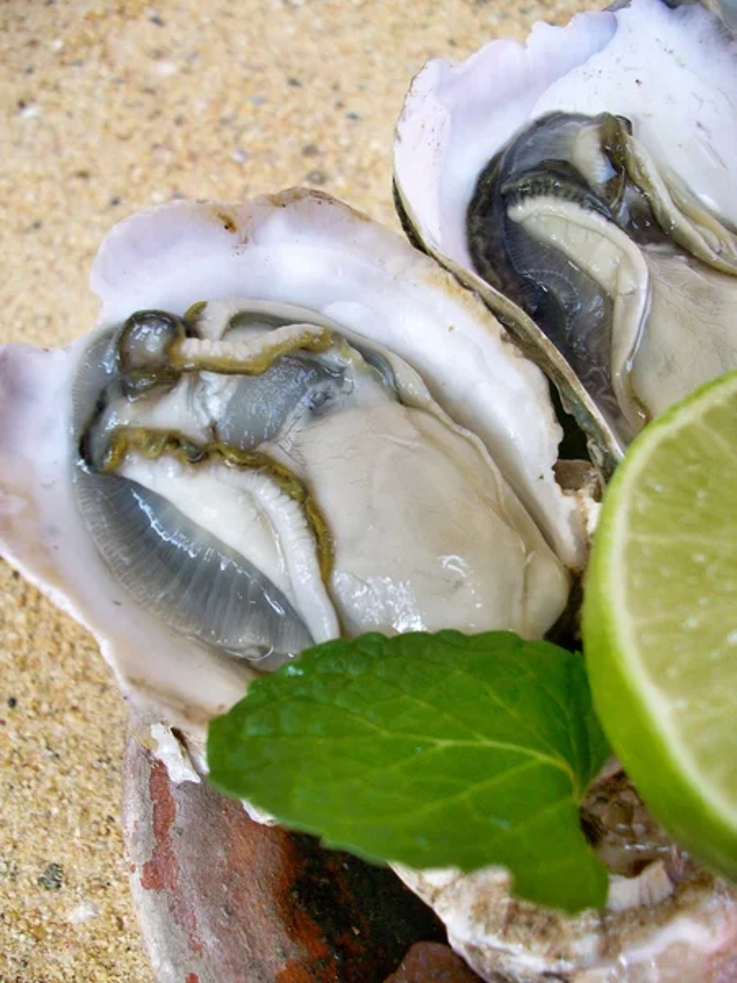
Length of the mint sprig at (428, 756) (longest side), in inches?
about 1.6 in

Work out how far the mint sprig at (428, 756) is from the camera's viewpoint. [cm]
about 17.0 cm

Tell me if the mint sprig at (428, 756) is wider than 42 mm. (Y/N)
N

